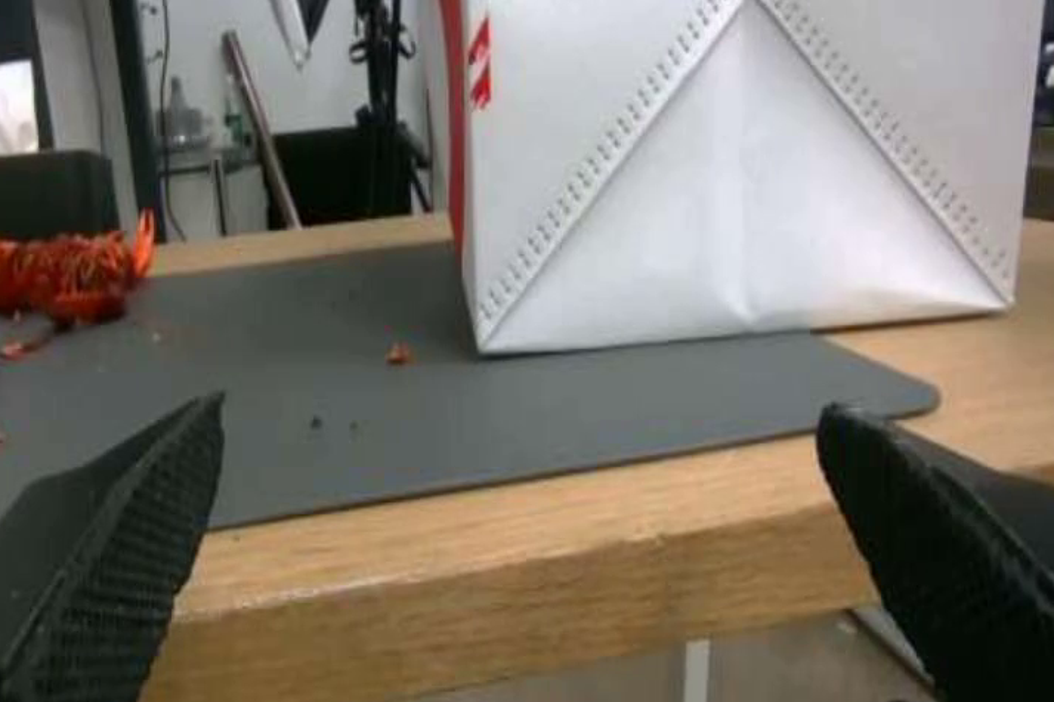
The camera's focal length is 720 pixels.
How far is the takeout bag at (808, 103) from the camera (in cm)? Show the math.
Actual size ≈ 19.8 cm
Endpoints: (461, 103), (1032, 103)
Size in the image = 1032 - 461 = 571 px
Depth = focal length · actual size / size in the image = 720 · 19.8 / 571 = 25.0 cm
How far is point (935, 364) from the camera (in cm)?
22.6
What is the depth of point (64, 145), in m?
0.966
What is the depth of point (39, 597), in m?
0.074
